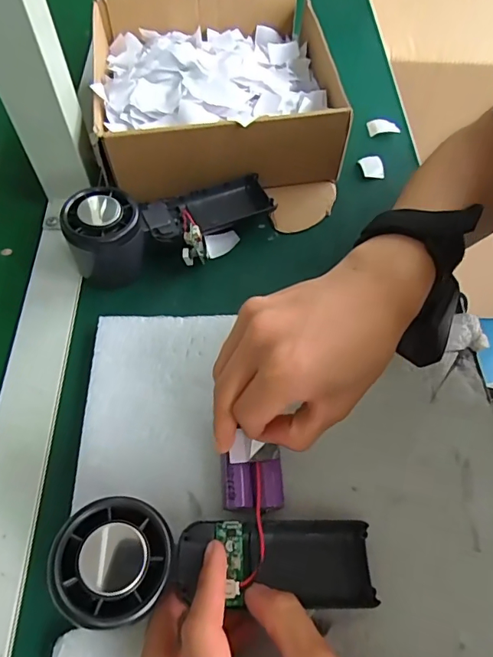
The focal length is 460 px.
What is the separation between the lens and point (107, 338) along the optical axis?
32.8cm

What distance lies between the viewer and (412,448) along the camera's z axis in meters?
0.30

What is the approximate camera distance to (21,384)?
0.32m

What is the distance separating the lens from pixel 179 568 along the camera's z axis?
235 millimetres

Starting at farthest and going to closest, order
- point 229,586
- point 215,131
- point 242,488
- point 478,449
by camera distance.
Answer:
point 215,131
point 478,449
point 242,488
point 229,586

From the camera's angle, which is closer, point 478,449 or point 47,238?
point 478,449

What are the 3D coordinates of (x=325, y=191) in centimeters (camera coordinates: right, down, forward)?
(7.1, -12.3, 41.8)

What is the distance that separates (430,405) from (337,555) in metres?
0.12

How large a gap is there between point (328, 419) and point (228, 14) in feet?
1.44

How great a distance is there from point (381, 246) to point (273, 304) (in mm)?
80

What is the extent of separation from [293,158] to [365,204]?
0.08 meters

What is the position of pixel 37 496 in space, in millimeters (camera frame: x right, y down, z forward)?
(-128, 103, 285)

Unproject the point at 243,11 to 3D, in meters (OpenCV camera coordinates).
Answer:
(-0.003, -0.323, 0.474)

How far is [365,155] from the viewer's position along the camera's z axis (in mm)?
450

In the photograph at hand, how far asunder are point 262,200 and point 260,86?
0.337ft

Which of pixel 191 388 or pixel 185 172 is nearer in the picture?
pixel 191 388

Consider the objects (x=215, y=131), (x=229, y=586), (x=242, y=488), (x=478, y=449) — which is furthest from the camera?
(x=215, y=131)

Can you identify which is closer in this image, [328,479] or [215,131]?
[328,479]

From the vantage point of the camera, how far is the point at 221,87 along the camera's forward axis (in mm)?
384

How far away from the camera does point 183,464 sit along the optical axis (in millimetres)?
291

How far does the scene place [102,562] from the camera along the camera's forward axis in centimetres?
20.8

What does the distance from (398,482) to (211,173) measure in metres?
0.28

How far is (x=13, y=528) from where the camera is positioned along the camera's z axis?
274 millimetres
